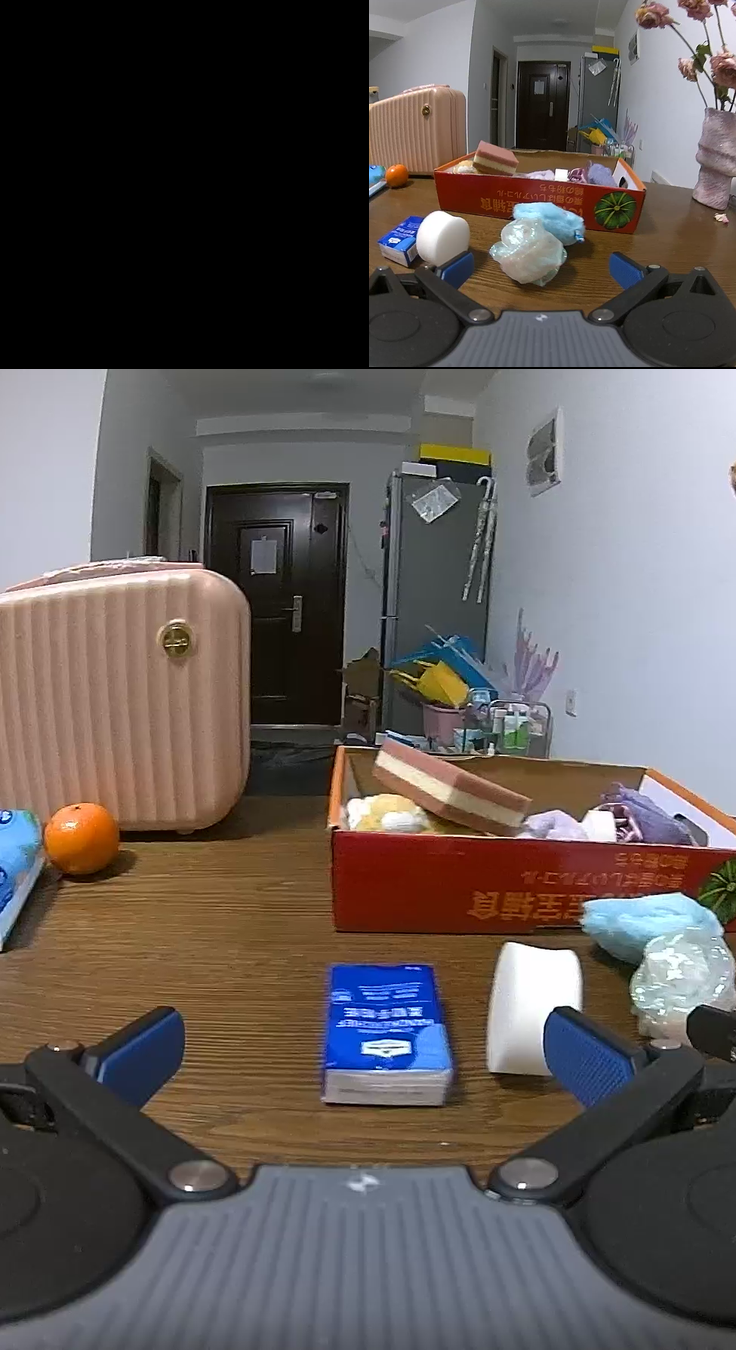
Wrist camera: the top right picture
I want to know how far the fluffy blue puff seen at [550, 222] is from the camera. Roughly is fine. 21 cm
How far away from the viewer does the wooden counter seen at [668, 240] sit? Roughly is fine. 28 cm
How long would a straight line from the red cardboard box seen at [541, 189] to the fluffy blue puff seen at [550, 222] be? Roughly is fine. 8 cm
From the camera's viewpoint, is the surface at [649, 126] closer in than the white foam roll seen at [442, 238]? nope
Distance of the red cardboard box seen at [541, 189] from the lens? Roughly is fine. 29 cm
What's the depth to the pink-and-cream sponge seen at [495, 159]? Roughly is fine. 32 cm
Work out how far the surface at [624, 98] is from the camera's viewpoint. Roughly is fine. 241 cm
